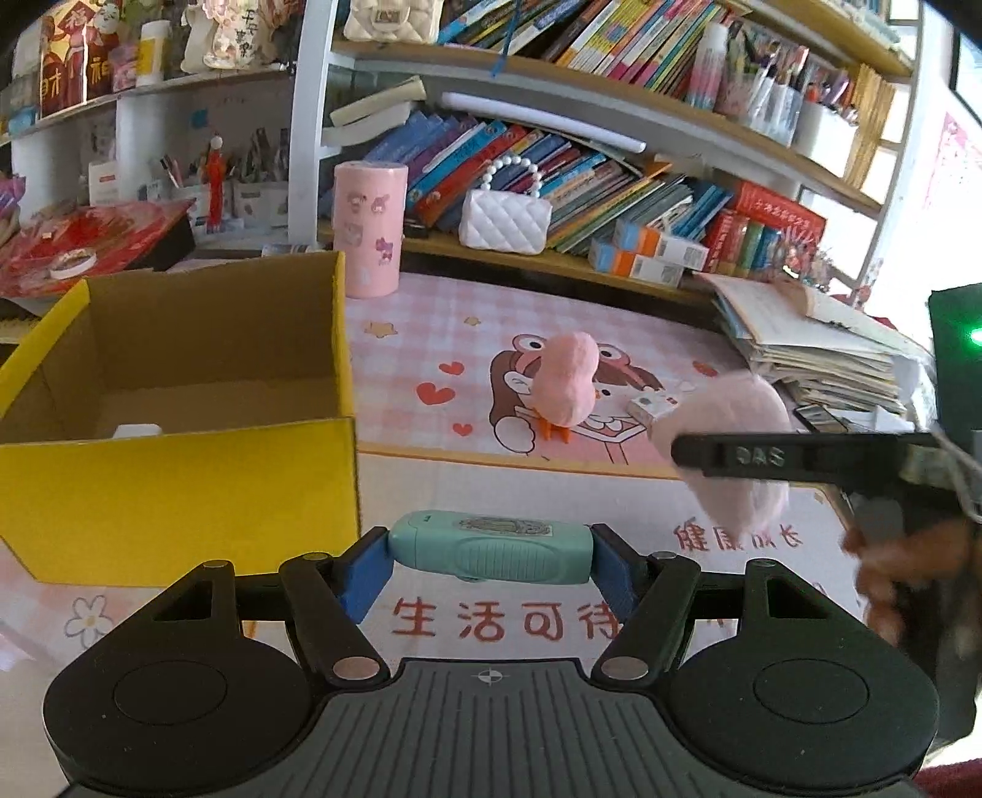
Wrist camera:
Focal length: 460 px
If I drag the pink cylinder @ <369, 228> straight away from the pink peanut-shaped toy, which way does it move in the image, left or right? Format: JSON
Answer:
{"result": "left"}
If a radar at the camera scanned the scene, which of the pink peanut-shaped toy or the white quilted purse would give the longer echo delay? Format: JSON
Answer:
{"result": "the white quilted purse"}
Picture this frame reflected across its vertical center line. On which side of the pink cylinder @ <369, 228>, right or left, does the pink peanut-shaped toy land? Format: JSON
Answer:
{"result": "left"}
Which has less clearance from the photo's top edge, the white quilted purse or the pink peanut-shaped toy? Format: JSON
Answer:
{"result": "the white quilted purse"}
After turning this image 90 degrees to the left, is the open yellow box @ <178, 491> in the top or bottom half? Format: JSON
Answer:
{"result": "bottom"}
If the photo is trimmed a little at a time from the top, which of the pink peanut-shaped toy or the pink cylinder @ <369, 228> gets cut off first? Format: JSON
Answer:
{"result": "the pink cylinder"}
